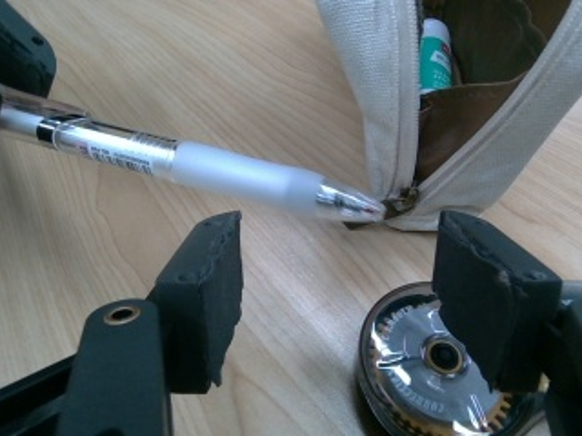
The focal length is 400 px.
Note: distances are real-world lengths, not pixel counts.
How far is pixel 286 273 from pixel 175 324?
0.265 ft

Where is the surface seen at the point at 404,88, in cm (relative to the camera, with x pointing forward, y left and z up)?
(10.9, -3.2, 3.6)

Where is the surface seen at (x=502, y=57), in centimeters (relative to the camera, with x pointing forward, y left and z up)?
(16.0, -8.8, 6.7)

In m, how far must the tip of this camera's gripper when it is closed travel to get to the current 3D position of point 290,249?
0.044

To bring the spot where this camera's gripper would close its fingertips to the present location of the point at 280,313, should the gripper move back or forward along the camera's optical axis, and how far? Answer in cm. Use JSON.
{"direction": "forward", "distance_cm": 2.4}

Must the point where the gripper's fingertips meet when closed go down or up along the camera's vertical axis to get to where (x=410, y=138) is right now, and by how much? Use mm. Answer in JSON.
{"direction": "up", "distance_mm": 30}

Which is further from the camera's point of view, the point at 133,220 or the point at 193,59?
the point at 193,59

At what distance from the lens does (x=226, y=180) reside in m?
0.099

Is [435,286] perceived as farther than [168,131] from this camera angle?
No

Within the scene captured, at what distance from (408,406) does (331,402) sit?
0.94 inches

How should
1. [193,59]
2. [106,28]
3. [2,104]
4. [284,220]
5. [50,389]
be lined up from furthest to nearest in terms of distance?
[106,28] → [193,59] → [284,220] → [2,104] → [50,389]

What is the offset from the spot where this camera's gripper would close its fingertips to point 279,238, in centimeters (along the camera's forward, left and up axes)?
(4.6, 1.8, -0.2)

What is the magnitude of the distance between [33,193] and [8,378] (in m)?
0.089

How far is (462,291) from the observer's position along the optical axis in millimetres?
80

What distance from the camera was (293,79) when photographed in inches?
9.52

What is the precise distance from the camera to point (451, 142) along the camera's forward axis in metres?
0.125

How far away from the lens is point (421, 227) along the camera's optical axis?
151mm

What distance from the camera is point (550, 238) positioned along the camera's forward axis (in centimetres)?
15.1

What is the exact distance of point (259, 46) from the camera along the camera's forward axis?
10.80 inches

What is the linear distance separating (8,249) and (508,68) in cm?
21.2

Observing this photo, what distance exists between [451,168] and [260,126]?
11.3 centimetres

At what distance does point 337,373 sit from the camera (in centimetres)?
12.1

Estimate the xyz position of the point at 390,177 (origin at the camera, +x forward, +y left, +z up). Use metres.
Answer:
(0.136, -0.034, 0.014)

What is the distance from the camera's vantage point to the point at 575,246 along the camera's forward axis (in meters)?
0.148

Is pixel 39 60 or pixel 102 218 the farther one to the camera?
pixel 102 218

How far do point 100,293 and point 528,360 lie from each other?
0.442 feet

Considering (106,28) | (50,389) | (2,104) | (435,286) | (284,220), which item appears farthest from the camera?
(106,28)
